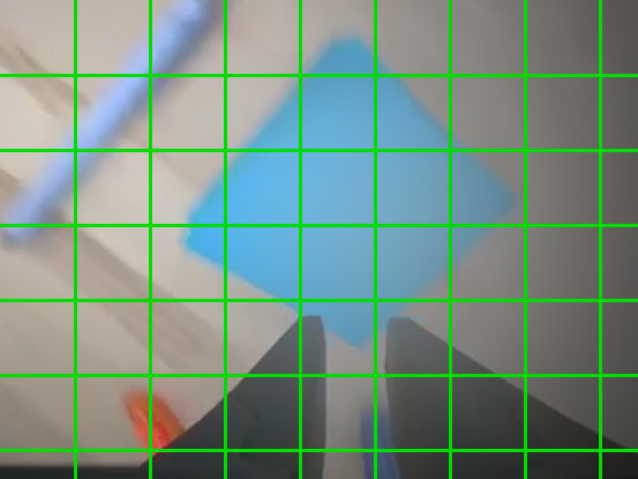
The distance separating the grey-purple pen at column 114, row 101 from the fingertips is 0.15 m.
